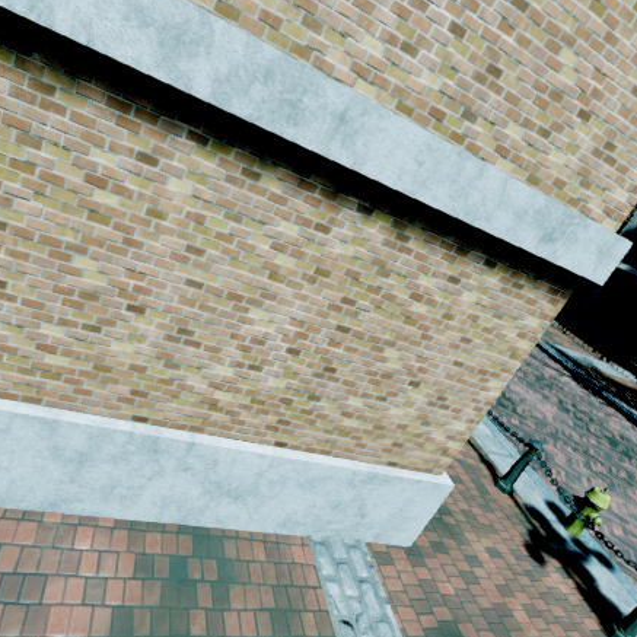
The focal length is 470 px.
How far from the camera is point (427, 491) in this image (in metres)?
4.60

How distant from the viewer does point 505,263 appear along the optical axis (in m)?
3.63

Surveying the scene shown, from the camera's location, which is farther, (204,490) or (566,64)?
(204,490)

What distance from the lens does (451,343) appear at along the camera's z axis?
3.88m

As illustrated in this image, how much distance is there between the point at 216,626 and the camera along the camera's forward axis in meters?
3.35

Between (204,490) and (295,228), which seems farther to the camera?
(204,490)

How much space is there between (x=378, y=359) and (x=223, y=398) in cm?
124

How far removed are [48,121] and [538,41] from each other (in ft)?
9.46

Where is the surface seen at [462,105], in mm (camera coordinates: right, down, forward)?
(901, -1341, 2916)

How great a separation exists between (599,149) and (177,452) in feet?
12.4

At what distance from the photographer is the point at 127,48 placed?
86.1 inches

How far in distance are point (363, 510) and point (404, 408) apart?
113 cm

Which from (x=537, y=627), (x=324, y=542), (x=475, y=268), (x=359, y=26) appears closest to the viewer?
(x=359, y=26)

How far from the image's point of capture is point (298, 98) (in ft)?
8.28

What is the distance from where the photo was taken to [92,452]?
330 centimetres

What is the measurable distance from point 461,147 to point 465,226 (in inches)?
22.3

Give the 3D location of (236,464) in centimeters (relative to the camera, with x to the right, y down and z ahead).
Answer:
(-66, 115, 374)

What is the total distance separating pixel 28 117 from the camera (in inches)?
90.3

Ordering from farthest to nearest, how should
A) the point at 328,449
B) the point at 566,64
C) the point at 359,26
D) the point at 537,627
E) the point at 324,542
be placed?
the point at 537,627 > the point at 324,542 > the point at 328,449 > the point at 566,64 > the point at 359,26

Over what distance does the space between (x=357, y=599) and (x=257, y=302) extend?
2735 mm

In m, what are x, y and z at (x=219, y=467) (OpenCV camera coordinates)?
(-0.79, 1.17, 3.71)

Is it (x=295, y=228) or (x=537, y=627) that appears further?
(x=537, y=627)

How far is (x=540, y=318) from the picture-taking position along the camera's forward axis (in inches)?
158
